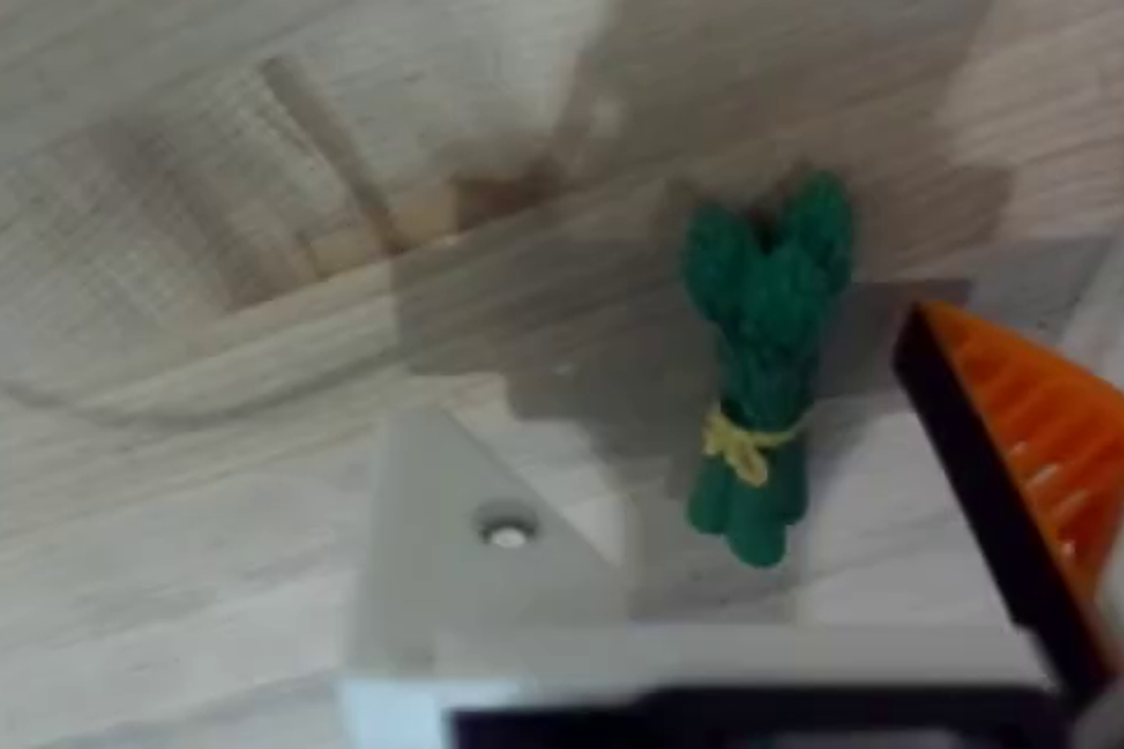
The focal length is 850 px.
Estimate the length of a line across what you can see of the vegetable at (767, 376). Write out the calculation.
Physical size ≈ 8.3 cm
Edges: (767, 204), (767, 565)
Size in pixels = 565 - 204 = 361 px
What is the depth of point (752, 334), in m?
0.169
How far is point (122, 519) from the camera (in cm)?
22.5
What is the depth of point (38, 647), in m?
0.251
